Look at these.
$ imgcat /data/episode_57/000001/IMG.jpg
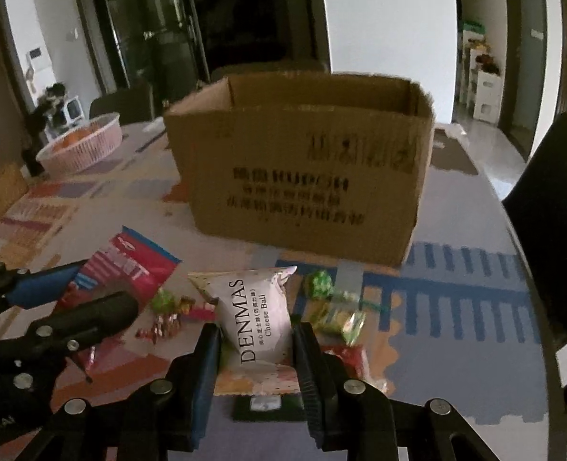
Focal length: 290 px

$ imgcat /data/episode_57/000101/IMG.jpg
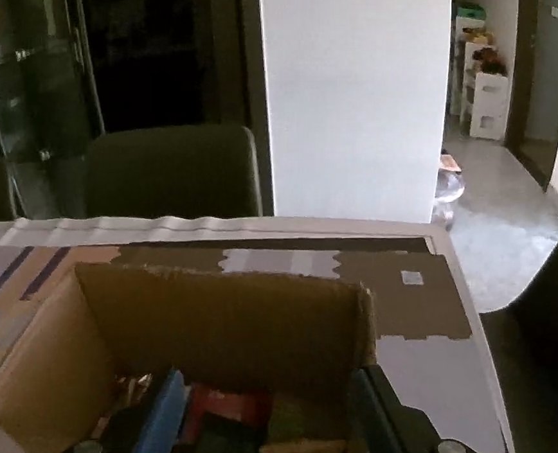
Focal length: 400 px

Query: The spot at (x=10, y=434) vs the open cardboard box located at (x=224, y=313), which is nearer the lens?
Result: the spot at (x=10, y=434)
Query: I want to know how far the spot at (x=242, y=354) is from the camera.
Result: 31.0 cm
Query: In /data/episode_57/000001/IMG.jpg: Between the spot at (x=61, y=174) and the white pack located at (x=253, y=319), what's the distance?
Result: 73.3 cm
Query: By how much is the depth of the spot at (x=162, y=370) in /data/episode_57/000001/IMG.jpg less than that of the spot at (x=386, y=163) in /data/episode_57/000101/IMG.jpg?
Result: 115.7 cm
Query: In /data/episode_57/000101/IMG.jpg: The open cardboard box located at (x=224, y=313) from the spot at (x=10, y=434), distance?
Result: 18.2 cm
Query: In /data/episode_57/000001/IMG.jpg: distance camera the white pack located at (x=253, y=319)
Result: 11.1 cm
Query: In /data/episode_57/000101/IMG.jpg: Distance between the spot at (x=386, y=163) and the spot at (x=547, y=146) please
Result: 204.5 cm
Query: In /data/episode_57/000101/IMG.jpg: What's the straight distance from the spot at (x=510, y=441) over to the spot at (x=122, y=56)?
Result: 171.0 cm
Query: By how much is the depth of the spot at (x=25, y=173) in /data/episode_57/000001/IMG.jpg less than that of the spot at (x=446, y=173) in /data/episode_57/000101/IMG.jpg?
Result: 117.8 cm
